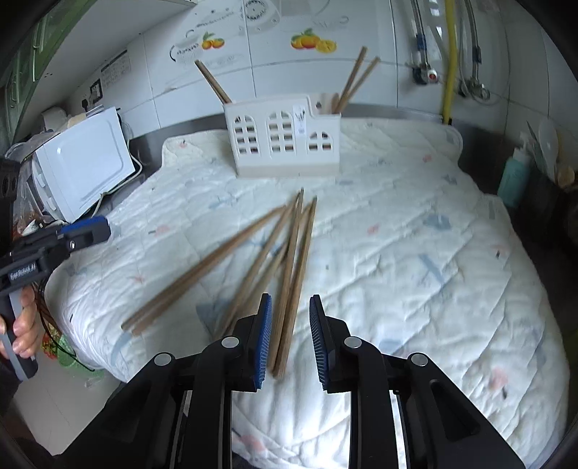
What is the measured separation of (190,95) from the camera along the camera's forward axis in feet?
1.50

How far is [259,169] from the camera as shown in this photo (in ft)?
1.23

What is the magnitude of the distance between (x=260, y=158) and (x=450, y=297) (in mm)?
345

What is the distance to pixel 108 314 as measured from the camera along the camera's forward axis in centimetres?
18.2

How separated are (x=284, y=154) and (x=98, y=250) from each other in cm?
36.4

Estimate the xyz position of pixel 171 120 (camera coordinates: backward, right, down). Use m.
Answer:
(-0.516, -0.345, -0.372)

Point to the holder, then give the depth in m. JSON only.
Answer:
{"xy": [285, 137], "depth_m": 0.330}

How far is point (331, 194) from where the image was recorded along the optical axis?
315 mm

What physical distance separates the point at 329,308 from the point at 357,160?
34.6 cm

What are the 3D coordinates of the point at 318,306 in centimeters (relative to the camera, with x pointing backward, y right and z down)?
(-10.9, 1.5, 3.1)

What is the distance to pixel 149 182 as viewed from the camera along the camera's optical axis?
47.7 cm

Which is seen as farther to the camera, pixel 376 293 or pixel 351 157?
pixel 351 157

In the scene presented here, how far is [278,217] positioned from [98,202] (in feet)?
1.63

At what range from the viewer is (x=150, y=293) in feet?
0.67

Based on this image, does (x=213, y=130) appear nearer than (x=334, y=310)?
No

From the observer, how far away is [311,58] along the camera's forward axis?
35.9 centimetres

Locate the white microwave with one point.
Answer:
[83, 162]

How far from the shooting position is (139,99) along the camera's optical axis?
0.47 metres

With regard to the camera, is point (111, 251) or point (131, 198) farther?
point (131, 198)
